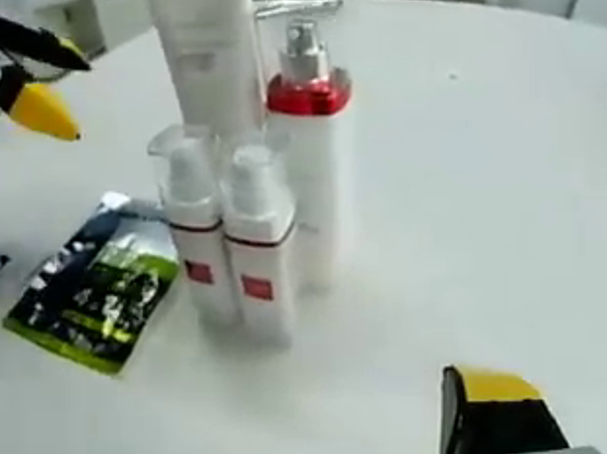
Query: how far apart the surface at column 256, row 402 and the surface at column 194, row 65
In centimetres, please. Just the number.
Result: 18.0
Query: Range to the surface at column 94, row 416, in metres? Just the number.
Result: 0.192
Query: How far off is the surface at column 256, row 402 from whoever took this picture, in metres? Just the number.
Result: 0.205
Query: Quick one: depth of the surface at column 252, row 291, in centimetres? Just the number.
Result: 20.0
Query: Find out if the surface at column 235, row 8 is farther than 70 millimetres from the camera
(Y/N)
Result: Y
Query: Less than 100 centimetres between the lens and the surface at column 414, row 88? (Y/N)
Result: Y
